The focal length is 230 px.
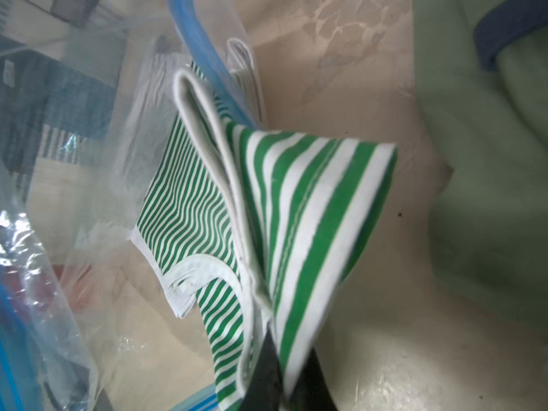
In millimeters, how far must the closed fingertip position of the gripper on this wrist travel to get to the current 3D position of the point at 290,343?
24

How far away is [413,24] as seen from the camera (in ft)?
0.46

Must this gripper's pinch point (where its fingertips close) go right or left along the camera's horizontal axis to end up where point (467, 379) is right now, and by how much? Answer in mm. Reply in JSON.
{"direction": "right", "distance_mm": 84}

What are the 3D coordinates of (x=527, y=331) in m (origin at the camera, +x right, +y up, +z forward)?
(0.107, -0.050, 0.092)

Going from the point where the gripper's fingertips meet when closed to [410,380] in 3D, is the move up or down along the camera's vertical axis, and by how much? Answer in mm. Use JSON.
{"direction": "down", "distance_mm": 35}

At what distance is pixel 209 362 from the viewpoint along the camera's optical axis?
0.21 meters

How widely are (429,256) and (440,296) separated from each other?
19mm

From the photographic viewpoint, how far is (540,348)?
0.09 m

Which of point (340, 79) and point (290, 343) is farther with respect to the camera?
point (340, 79)

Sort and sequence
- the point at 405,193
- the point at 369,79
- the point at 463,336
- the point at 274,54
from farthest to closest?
the point at 274,54, the point at 369,79, the point at 405,193, the point at 463,336

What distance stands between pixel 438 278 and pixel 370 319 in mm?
44

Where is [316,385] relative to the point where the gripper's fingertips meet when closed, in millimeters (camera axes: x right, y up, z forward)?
(6, 4, -32)

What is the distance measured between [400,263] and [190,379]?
21.4 centimetres

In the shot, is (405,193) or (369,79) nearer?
(405,193)

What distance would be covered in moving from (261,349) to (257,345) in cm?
6.8

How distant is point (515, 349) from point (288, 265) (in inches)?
4.17

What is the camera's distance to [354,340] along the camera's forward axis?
0.14 m

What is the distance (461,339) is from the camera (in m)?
0.11

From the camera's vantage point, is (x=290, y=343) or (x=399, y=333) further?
(x=399, y=333)

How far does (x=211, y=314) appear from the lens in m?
0.19

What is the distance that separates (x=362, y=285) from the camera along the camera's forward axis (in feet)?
0.46

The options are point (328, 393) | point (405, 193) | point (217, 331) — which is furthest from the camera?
point (217, 331)

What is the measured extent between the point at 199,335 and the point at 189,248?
0.08 m

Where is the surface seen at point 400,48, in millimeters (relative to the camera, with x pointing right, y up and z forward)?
(83, 95, 145)

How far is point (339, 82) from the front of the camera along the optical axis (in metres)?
0.17

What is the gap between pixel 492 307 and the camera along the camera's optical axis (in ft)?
0.32

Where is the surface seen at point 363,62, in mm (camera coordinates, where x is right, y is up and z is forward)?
(64, 96, 162)
